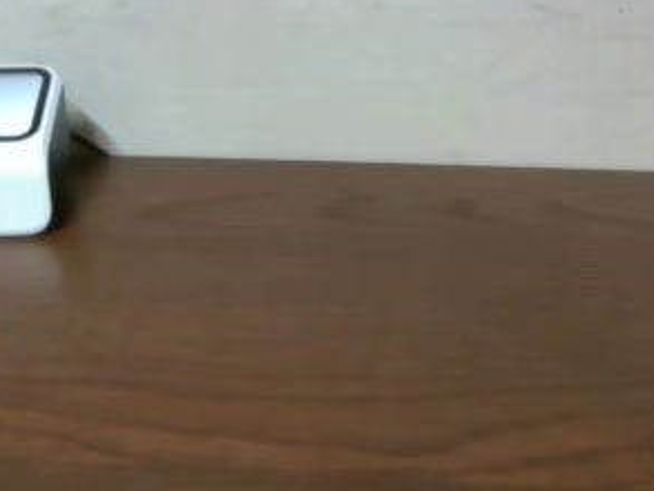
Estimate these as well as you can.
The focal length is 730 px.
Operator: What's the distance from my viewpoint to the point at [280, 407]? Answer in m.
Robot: 0.348 m.
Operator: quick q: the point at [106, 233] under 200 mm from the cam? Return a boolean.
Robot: False
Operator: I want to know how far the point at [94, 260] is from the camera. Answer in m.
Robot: 0.455 m.
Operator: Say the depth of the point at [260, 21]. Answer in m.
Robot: 0.537 m.
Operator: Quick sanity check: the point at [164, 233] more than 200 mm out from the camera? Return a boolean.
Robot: True
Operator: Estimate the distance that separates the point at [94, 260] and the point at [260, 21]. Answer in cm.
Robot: 21.7 cm.
